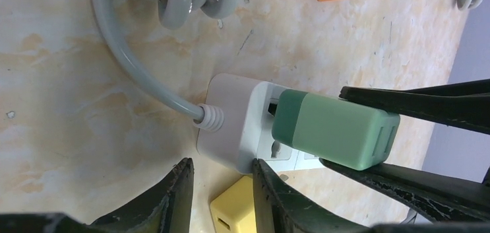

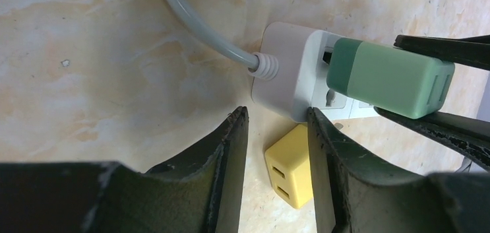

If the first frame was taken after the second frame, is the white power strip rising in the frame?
No.
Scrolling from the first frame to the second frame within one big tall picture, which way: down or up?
Down.
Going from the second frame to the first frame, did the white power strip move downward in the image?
Yes.
